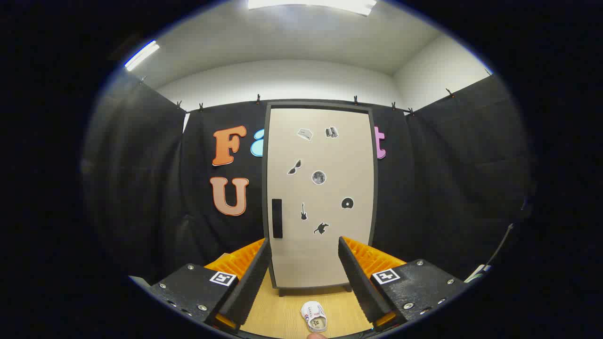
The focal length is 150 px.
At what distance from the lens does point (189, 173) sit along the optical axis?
908 millimetres

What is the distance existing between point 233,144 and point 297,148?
681 millimetres

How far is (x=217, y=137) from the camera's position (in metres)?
0.968

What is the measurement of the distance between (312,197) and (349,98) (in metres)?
1.151

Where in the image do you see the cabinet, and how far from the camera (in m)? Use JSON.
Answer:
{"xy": [320, 197], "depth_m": 0.502}

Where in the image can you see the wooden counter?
(283,315)

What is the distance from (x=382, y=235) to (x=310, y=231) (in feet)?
3.038

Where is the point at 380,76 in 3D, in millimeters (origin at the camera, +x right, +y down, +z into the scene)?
(847, -1285, 1240)

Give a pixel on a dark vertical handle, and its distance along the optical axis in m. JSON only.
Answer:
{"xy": [277, 218], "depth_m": 0.475}

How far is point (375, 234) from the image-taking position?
1081mm

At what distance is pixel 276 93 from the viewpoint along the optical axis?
1104 millimetres

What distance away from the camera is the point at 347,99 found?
1161mm

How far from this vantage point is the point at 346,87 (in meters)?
1.178

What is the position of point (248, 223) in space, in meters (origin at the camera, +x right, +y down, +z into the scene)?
(-0.385, 0.369, 0.936)

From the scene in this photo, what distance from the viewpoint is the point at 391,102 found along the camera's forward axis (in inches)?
47.28

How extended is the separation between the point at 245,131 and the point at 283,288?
43.05 inches

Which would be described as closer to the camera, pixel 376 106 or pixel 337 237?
pixel 337 237

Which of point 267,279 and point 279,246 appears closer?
point 279,246

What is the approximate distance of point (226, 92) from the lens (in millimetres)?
1061

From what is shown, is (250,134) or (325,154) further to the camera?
(250,134)
